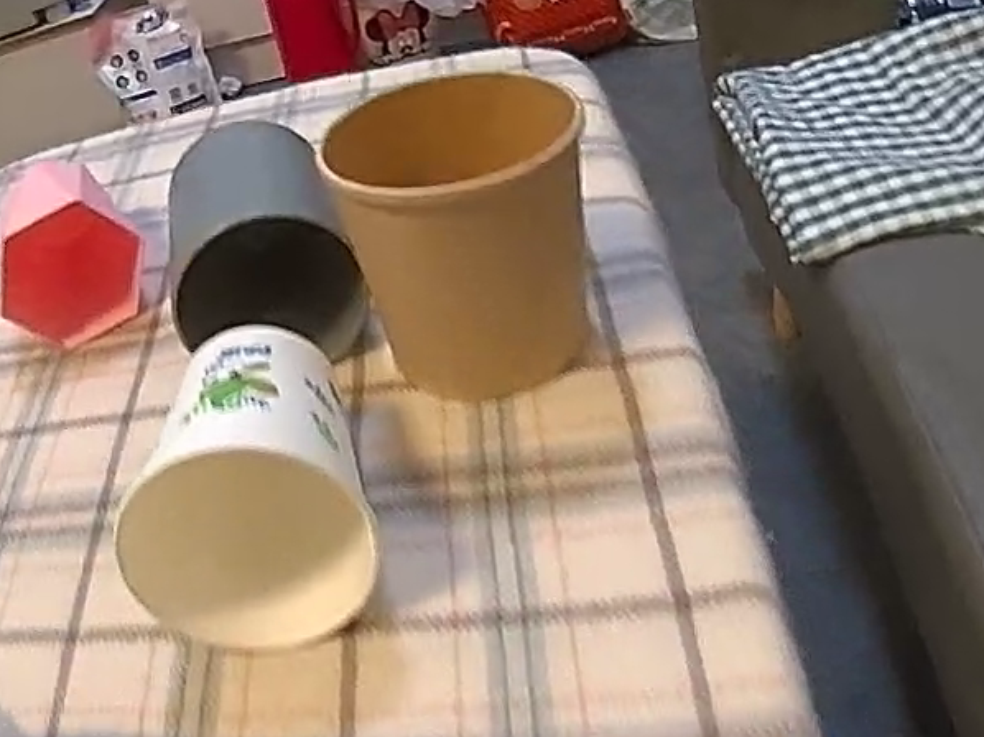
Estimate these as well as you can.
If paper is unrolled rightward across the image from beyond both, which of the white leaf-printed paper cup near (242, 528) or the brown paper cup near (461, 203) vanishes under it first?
The white leaf-printed paper cup
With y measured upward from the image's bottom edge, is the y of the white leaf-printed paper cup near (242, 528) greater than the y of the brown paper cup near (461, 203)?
No
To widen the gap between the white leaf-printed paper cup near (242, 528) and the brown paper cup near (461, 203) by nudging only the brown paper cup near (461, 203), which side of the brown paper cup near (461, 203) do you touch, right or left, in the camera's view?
Left
